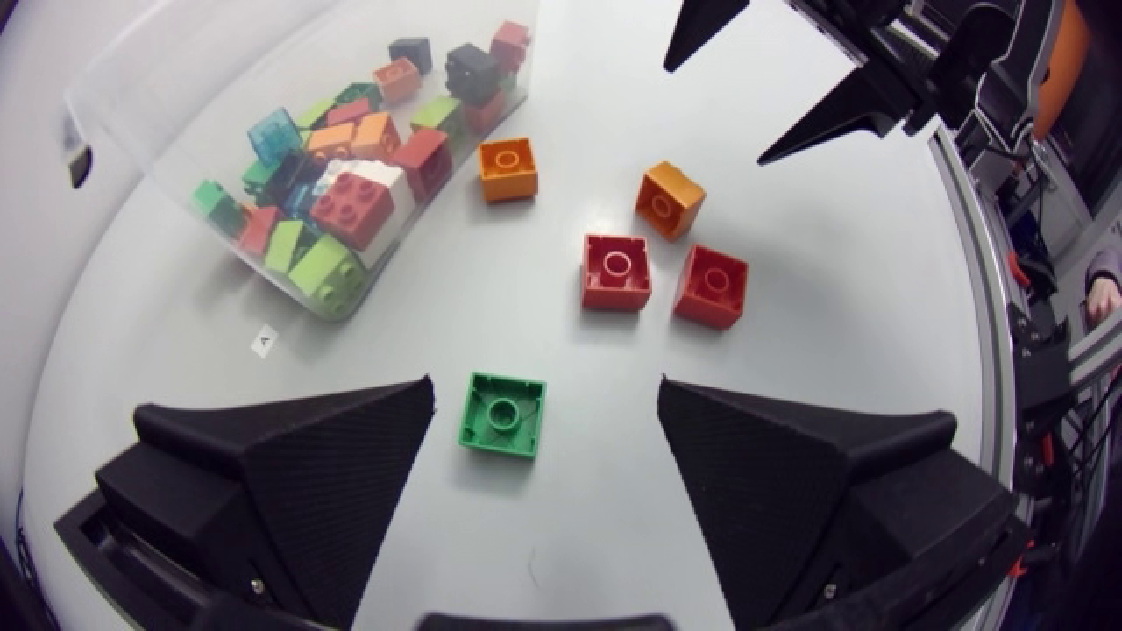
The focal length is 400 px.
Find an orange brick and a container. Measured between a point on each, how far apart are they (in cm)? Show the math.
Orange brick: at (509, 169), depth ≈ 22.0 cm
Container: at (302, 111), depth ≈ 11.1 cm
Offset across the image ≈ 6.5 cm
Depth offset = 22.0 - 11.1 = 10.9 cm
Straight-line distance = √(offset across the image² + depth offset²) = √(6.5² + 10.9²) = 12.7 cm
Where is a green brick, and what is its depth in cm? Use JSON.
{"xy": [328, 274], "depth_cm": 17.0}
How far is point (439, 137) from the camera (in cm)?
20.6
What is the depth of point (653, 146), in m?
0.26
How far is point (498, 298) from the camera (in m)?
0.20
